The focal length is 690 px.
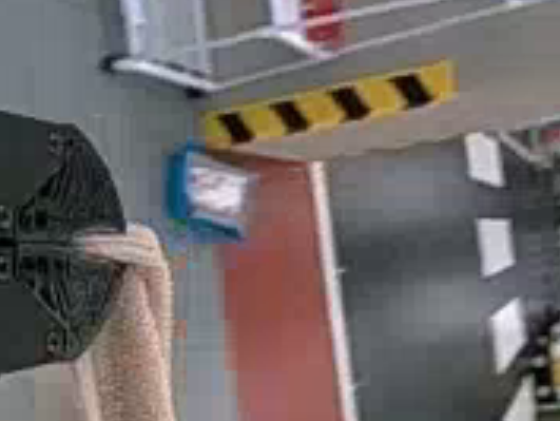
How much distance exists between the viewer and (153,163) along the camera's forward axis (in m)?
1.97

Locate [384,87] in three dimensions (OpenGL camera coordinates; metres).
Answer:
(0.300, 0.348, -1.934)

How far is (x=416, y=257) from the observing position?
4.29 metres

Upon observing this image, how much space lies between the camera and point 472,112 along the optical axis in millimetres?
2152

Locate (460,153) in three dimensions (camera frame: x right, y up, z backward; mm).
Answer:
(1659, 519, -6159)

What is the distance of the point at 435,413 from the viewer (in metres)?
4.16

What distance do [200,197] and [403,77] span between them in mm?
665

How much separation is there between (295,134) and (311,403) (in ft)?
3.75

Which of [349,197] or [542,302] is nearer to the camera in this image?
[349,197]

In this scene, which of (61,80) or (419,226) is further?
(419,226)

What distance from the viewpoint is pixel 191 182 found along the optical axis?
6.519 ft

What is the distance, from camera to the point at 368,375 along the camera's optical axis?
10.721ft

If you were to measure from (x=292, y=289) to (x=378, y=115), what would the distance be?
91.8 centimetres

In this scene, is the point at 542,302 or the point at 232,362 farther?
the point at 542,302

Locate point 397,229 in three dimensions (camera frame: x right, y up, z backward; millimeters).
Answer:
(701, -114, -4011)

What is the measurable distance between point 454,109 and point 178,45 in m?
0.84

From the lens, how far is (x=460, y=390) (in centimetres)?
484.7

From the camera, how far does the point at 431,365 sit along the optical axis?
168.27 inches

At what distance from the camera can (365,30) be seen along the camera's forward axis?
6.235ft

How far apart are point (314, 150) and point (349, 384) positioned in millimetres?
1117

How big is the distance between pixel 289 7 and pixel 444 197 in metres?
3.77

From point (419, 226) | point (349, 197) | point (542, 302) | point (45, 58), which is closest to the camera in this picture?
point (45, 58)

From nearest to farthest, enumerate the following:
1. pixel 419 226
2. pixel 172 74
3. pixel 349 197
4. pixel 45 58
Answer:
pixel 45 58 < pixel 172 74 < pixel 349 197 < pixel 419 226
